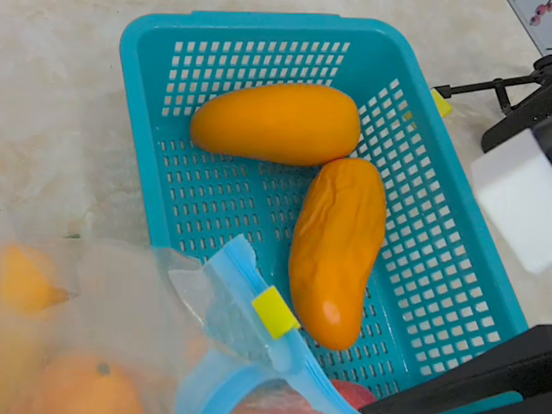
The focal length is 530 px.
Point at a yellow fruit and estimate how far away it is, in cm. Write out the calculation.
Pixel: (293, 124)
Edge pixels: (192, 119), (359, 128)
Size in the image = sqrt((359 - 192)**2 + (128 - 119)**2) = 167 px
True size ~ 14.6 cm
Depth = focal length * true size / size in the image = 530 * 14.6 / 167 = 46.3 cm
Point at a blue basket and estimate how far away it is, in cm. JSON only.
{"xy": [439, 303], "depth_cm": 42.9}
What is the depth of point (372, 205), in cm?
44.0
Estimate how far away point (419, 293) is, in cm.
44.5
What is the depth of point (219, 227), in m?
0.45
